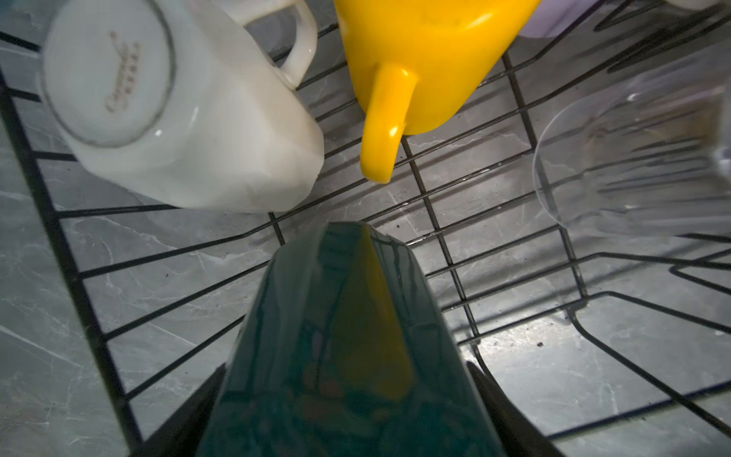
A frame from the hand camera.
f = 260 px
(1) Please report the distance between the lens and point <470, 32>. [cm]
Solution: about 8.4 cm
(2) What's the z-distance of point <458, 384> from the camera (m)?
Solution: about 0.061 m
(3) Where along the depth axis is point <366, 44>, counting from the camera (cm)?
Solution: about 9.7 cm
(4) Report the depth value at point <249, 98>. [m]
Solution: about 0.090 m
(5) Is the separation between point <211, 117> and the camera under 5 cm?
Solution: no
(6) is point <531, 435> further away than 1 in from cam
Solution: yes
